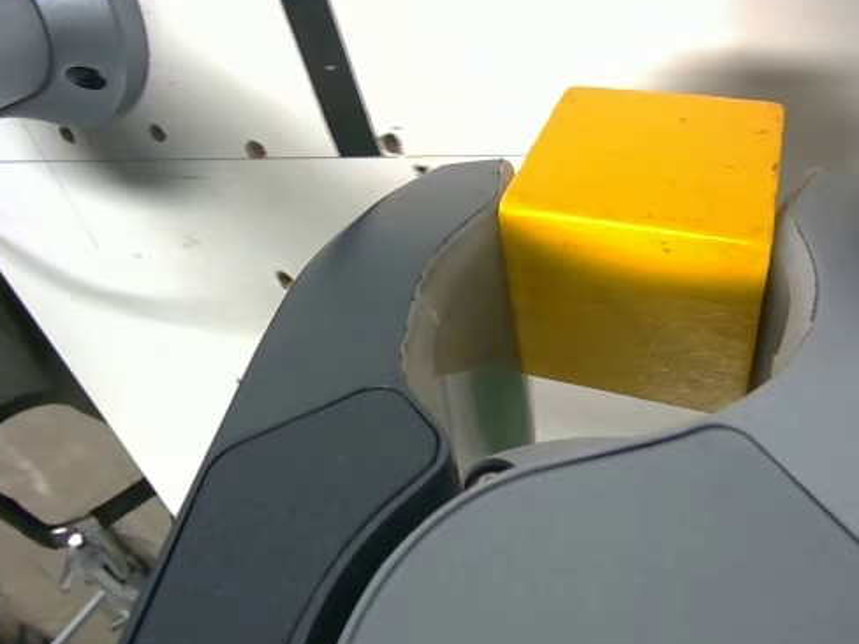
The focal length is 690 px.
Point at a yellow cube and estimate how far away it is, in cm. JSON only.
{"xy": [645, 247], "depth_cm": 9.7}
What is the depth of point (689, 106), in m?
0.118
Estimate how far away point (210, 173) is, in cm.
29.0
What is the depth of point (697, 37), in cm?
18.7
